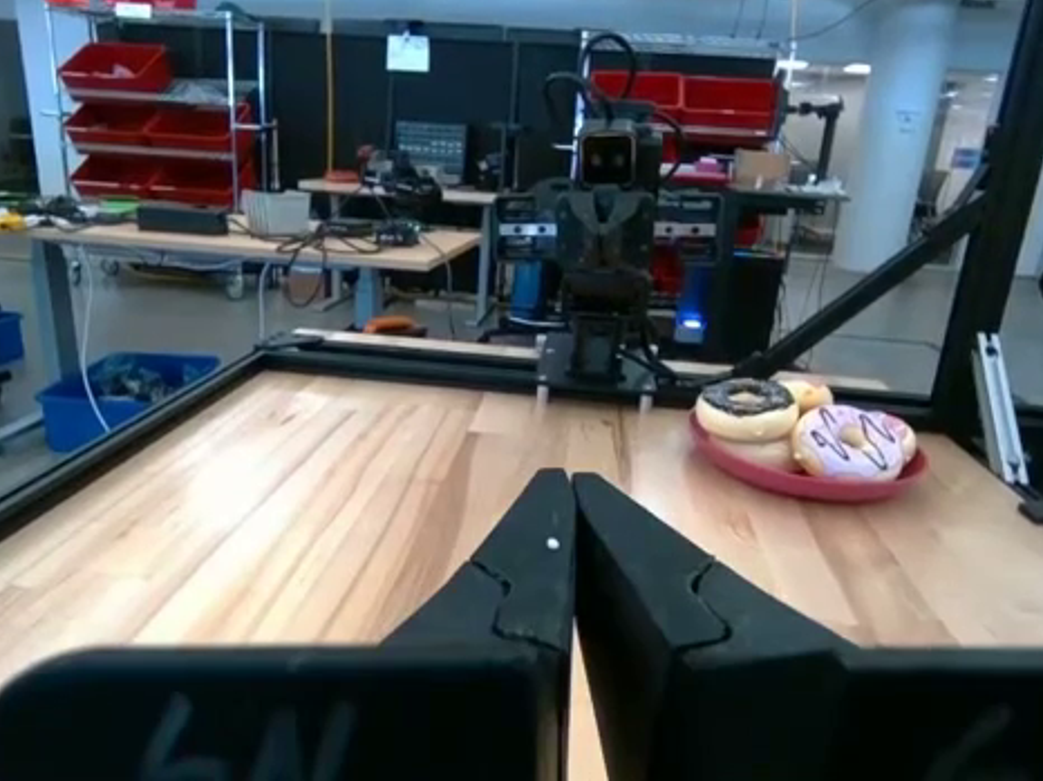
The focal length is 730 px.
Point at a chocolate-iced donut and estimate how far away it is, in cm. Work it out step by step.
Position in the image: (748, 412)
Opposite edges: (697, 410), (797, 410)
Size in pixels = 797 - 697 = 100 px
Real size ~ 7.9 cm
Depth = focal length * real size / size in pixels = 730 * 7.9 / 100 = 57.7 cm
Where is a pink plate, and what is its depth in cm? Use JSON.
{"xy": [797, 486], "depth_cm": 54.4}
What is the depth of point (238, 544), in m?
0.455
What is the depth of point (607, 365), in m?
0.747
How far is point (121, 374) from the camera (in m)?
2.648
